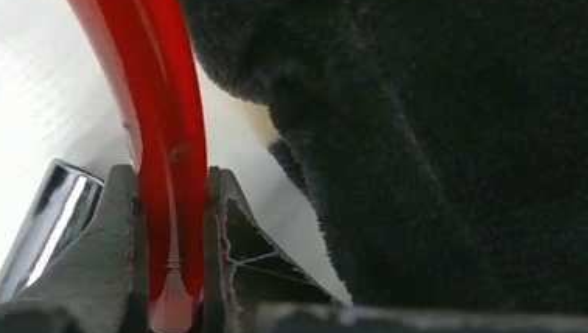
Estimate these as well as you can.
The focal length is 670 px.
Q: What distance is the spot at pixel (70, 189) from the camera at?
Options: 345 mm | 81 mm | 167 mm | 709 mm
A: 167 mm
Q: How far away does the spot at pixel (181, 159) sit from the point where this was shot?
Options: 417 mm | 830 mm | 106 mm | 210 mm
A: 106 mm
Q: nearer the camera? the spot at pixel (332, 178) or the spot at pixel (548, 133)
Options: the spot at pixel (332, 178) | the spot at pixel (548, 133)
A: the spot at pixel (548, 133)
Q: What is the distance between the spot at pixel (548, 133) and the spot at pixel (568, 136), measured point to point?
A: 3 mm
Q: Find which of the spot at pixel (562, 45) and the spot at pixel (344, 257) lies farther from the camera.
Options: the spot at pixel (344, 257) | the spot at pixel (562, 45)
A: the spot at pixel (344, 257)
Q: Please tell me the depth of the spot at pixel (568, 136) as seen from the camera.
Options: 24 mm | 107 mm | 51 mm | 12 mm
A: 107 mm
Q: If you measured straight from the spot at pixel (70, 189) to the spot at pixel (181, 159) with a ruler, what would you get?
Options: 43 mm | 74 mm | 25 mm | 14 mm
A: 74 mm
